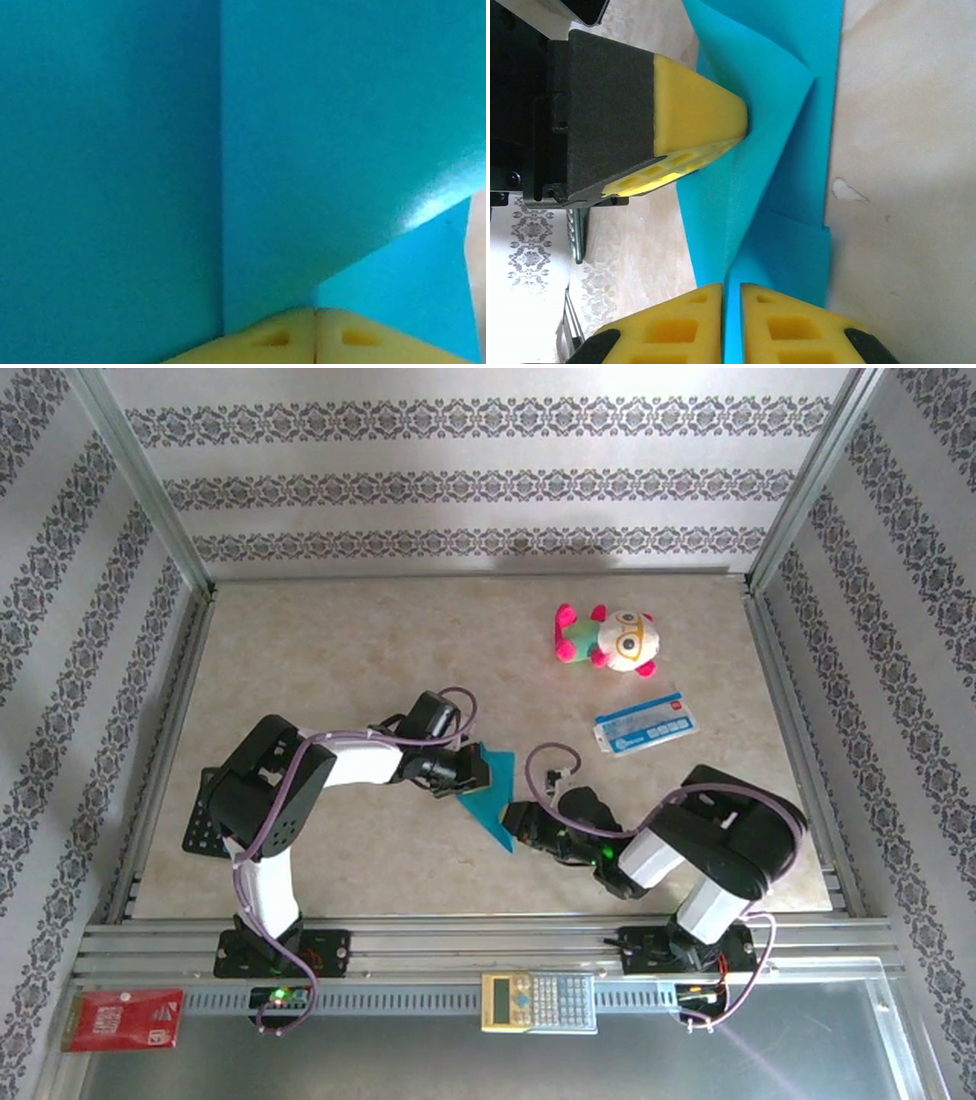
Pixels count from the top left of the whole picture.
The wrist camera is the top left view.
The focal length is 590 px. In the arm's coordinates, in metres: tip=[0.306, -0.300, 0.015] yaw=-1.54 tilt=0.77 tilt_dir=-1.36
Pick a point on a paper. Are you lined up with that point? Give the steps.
Paper: pixel (363, 62)
Going straight down, the gripper lands at: (310, 335)
Offset right in the picture ~ 0.006 m
Offset up in the picture ~ 0.045 m
Picture right, in the arm's axes = (cos(yaw), sin(yaw)) = (cos(-1.54), sin(-1.54)) = (0.031, -1.000)
Picture up, in the arm's axes = (-sin(yaw), cos(yaw)) = (1.000, 0.031)
Move = offset right * picture right + offset up * picture up = 0.006 * (0.031, -1.000) + 0.045 * (1.000, 0.031) = (0.045, -0.005) m
New position = tip + move = (0.306, -0.300) + (0.045, -0.005) = (0.351, -0.305) m
Length of the move = sqrt(0.045**2 + (-0.005)**2) = 0.045 m
Lined up (within 0.02 m)? 0.045 >= 0.02, so no
